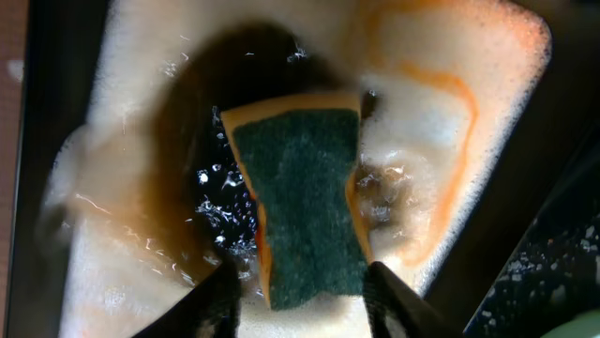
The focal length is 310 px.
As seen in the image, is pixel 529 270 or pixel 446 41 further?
pixel 529 270

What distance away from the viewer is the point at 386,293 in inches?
2.80

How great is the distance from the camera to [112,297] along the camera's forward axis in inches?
5.88

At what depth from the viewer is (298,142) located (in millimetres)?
96

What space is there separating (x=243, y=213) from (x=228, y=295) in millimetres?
60

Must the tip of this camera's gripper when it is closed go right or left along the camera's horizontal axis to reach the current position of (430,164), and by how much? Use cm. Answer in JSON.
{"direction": "right", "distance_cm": 6.3}

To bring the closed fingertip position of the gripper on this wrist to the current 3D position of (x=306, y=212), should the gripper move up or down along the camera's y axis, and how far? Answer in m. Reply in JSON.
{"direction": "up", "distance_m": 0.020}

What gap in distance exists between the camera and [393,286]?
0.242 ft

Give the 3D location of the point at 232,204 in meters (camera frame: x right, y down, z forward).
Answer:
(-0.032, 0.016, 0.139)

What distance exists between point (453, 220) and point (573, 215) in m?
0.079

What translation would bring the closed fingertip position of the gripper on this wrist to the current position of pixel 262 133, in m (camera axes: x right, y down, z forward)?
(-0.011, -0.045, 0.001)

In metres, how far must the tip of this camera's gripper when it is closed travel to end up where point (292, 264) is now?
0.008

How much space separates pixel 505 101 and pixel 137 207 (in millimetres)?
177

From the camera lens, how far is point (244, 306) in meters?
0.159

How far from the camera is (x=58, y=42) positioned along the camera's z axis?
0.112m

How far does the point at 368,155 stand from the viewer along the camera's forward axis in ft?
0.462

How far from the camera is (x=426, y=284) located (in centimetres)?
17.0

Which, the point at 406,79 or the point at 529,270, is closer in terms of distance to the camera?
the point at 406,79

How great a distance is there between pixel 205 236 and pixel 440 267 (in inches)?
4.96

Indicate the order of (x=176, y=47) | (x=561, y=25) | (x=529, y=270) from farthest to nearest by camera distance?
1. (x=529, y=270)
2. (x=561, y=25)
3. (x=176, y=47)

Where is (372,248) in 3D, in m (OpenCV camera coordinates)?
(0.036, 0.041, 0.157)

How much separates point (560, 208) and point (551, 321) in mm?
87

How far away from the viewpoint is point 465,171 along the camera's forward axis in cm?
15.1

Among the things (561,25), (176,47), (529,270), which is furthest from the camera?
(529,270)

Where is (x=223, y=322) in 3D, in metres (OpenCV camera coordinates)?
(-0.021, 0.041, 0.081)

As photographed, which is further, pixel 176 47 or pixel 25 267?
pixel 25 267

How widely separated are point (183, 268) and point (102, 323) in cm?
5.3
